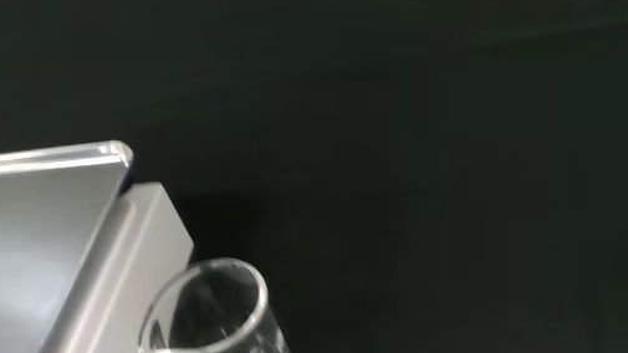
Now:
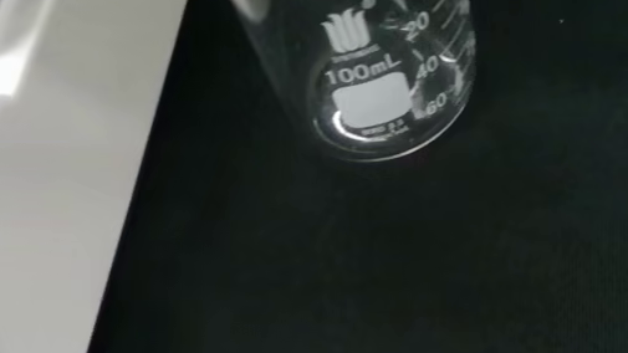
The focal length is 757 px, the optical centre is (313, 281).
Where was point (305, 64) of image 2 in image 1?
out of view
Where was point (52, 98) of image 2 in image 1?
out of view
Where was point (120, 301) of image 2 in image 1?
out of view
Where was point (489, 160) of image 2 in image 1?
out of view
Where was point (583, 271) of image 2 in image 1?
out of view
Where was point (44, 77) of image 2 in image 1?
out of view
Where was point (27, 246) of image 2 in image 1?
out of view
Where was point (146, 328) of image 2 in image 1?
out of view
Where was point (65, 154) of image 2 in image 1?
out of view
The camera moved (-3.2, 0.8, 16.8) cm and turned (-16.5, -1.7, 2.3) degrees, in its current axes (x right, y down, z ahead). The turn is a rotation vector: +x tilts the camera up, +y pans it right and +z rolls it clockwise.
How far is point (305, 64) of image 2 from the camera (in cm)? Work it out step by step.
In image 1: out of view, so can't triangulate
Estimated depth ≈ 16.2 cm
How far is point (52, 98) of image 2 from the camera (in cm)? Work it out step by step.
In image 1: out of view, so can't triangulate
Estimated depth ≈ 17.1 cm
